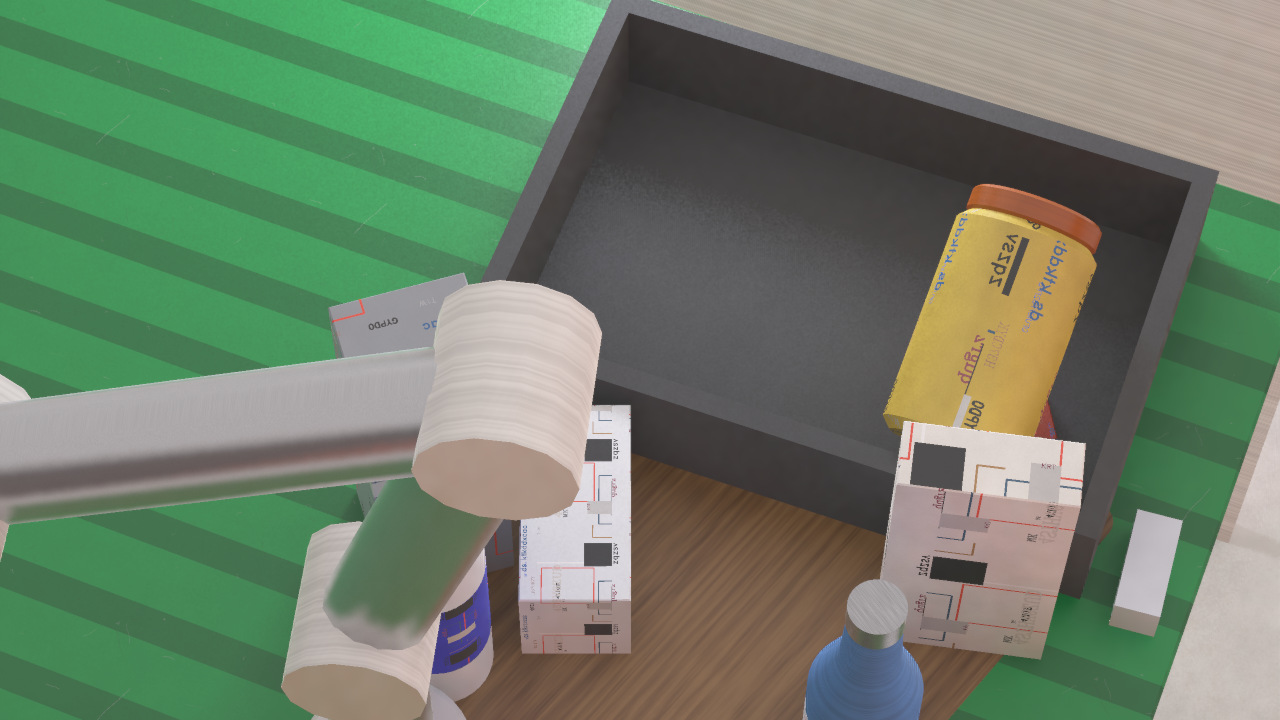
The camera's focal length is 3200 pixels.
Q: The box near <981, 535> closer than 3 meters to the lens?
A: Yep
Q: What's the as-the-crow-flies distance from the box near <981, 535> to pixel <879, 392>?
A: 0.22 meters
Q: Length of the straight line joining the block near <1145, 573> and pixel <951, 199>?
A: 0.28 meters
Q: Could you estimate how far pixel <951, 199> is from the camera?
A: 1.96 meters
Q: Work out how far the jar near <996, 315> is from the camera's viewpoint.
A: 1.77 meters
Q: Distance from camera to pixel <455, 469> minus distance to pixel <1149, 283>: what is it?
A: -0.57 meters
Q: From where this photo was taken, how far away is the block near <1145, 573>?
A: 1.81 meters
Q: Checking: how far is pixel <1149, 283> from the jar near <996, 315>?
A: 0.20 meters
